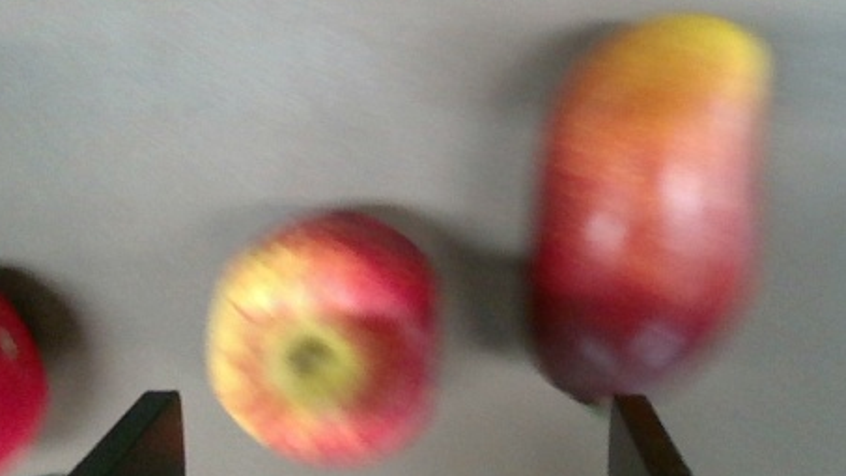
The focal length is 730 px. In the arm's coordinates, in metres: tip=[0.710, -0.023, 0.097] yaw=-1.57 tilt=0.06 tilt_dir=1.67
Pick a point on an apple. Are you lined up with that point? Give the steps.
Apple: at (320, 327)
Where the gripper would land: (413, 366)
Offset right in the image ≈ -0.024 m
Offset up in the image ≈ 0.013 m
Image right, in the arm's axes = (cos(yaw), sin(yaw)) = (cos(-1.57), sin(-1.57)) = (0.001, -1.000)
Image up, in the arm's axes = (-sin(yaw), cos(yaw)) = (1.000, 0.001)
Move = offset right × image right + offset up × image up = -0.024 × (0.001, -1.000) + 0.013 × (1.000, 0.001) = (0.013, 0.024) m
New position = tip + move = (0.710, -0.023) + (0.013, 0.024) = (0.723, 0.001) m
Length of the move = √(0.013² + 0.024²) = 0.027 m
Lined up (within 0.02 m)? 0.027 ≥ 0.02, so no
